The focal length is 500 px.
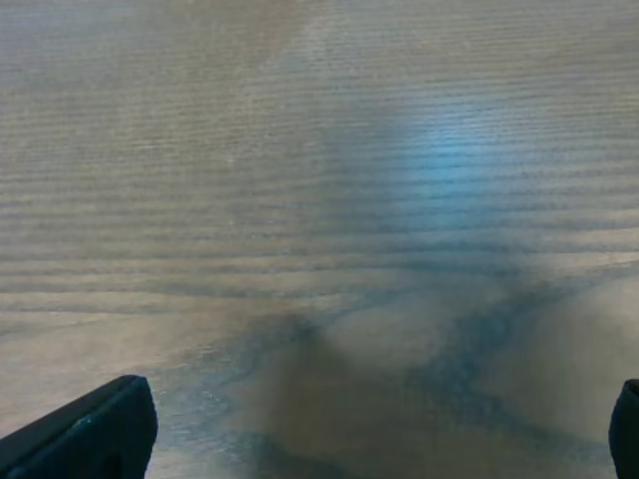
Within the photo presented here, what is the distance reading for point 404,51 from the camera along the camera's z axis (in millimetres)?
237

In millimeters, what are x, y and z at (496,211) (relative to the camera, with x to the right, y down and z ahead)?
(72, -11, 195)

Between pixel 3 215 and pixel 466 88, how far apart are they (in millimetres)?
209

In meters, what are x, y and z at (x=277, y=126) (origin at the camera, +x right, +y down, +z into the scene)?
(-0.019, -0.051, 0.228)

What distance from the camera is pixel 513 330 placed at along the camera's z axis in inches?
6.89

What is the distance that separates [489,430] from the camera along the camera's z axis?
0.16m

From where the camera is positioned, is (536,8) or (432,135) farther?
(536,8)

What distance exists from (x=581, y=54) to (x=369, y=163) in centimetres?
11.8

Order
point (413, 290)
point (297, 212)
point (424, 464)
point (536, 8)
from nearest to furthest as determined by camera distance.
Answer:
point (424, 464), point (413, 290), point (297, 212), point (536, 8)

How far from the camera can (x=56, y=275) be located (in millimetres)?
211

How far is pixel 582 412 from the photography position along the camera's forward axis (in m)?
0.16

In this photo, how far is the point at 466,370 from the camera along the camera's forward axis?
0.17 meters

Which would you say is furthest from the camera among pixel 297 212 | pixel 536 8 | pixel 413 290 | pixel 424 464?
pixel 536 8

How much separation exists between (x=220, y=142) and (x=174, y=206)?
0.04m

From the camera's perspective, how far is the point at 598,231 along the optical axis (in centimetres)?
18.5

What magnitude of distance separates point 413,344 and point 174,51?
7.33 inches

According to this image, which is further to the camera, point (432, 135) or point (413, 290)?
point (432, 135)

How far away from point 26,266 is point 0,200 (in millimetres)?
37

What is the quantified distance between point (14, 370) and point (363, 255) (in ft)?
0.44

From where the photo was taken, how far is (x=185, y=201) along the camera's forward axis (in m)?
0.22

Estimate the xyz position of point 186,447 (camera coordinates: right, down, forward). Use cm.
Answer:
(-4.4, 7.0, 17.6)

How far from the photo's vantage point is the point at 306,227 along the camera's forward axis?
20.4cm
